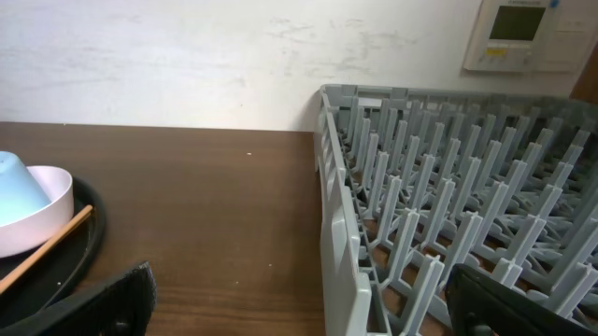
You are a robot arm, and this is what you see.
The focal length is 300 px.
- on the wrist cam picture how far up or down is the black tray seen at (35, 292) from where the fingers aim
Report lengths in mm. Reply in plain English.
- A correction of 146 mm down.
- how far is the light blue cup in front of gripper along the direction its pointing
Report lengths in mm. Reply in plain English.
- 189 mm forward.
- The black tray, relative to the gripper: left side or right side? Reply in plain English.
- Left for the black tray.
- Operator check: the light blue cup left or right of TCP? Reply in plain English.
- That's left.
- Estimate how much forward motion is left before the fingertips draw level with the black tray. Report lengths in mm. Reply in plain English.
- 127 mm or so.
